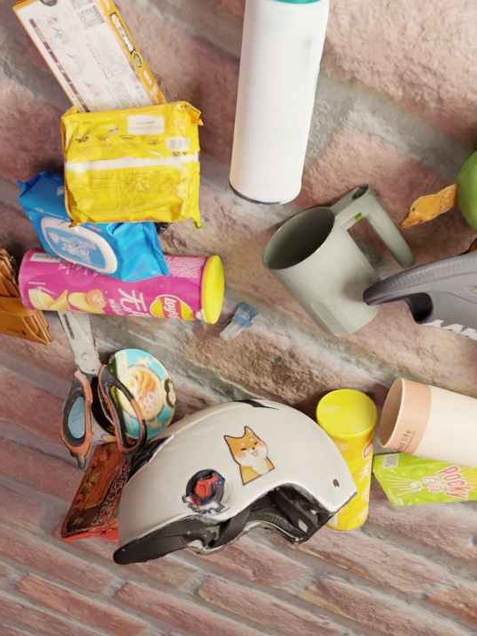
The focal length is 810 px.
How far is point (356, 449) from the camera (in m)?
0.979
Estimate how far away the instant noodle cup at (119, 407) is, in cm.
100.6
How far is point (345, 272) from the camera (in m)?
0.748
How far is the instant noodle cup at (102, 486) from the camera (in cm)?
104.8
